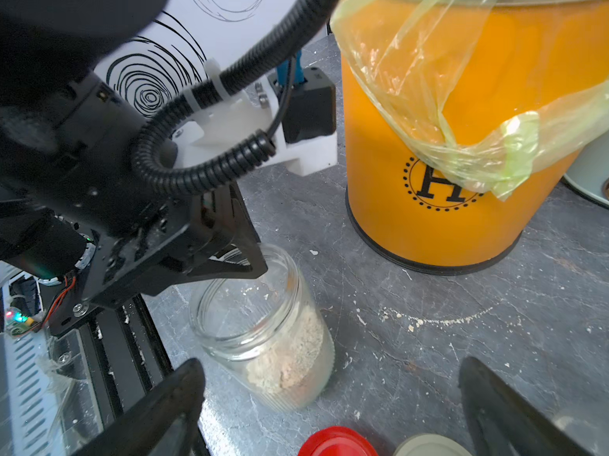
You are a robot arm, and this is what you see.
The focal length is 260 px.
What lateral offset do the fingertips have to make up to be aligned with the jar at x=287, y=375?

34 mm to the left

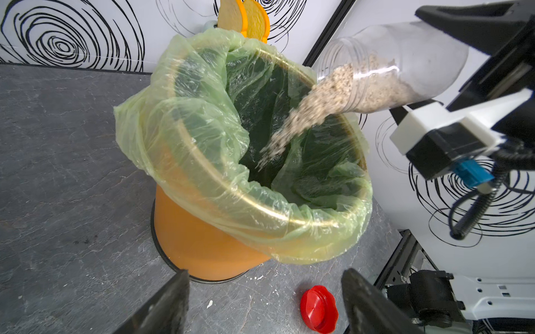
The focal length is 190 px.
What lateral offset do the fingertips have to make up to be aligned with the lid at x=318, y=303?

107 mm to the right

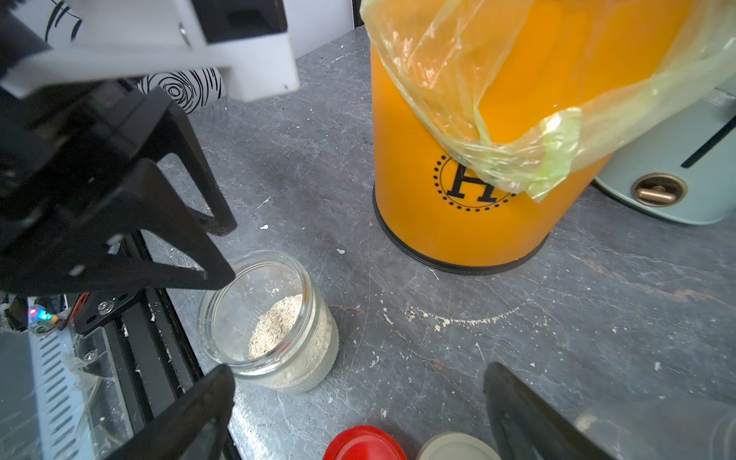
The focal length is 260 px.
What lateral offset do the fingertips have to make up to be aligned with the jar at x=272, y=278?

67 mm to the left

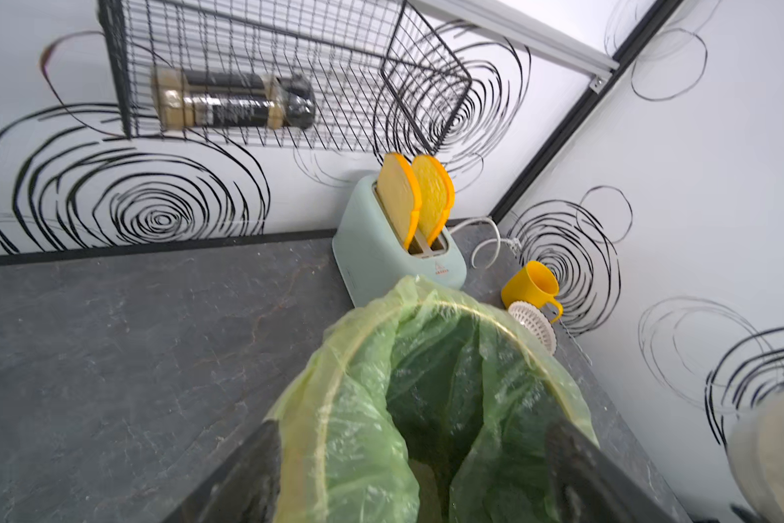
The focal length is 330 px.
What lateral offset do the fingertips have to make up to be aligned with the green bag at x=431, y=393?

21 mm to the right

